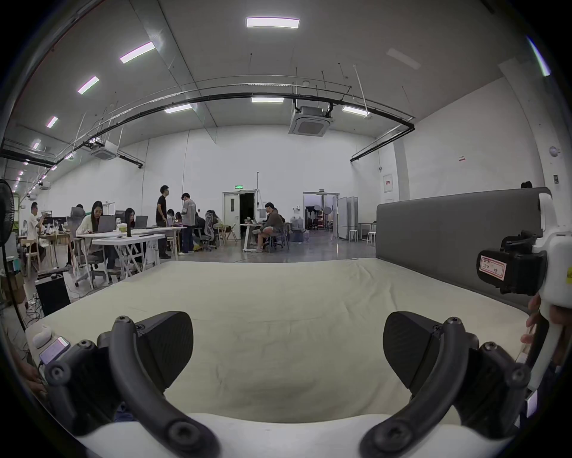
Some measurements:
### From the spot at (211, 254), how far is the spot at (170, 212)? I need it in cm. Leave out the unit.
177.7

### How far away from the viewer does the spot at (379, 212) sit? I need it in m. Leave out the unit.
1.396

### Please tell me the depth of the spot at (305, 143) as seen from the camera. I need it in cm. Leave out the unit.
718.5

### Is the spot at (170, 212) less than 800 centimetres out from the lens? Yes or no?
yes

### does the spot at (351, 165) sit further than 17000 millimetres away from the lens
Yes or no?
no

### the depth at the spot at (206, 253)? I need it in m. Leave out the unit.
4.141

